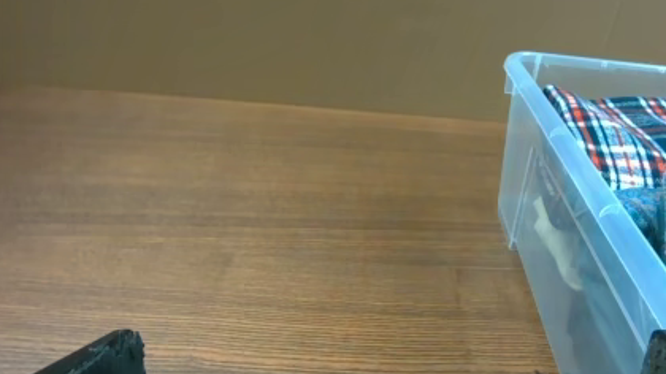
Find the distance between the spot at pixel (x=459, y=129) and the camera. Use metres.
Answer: 0.587
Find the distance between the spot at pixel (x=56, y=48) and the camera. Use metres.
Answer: 0.614
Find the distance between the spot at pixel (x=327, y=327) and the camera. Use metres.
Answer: 0.330
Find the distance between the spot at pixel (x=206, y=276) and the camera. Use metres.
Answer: 0.369
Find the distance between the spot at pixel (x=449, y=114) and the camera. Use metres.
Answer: 0.612
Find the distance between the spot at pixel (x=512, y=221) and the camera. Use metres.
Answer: 0.390
